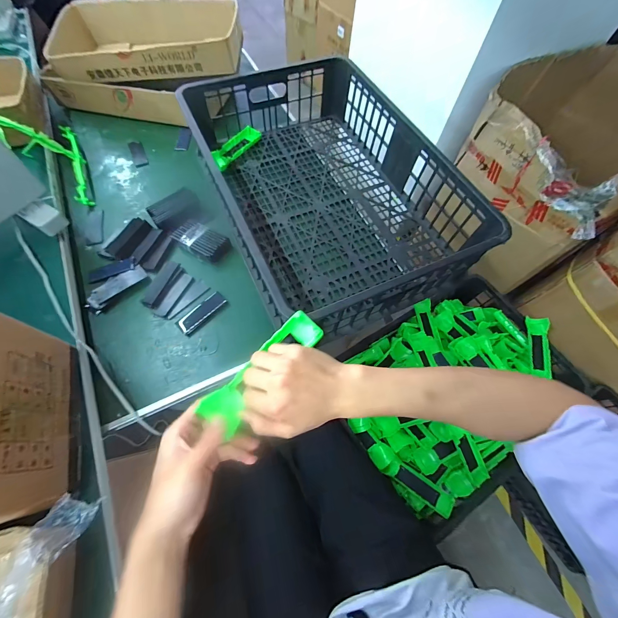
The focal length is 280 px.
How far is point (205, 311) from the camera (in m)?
0.499
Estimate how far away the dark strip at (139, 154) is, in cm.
69.4
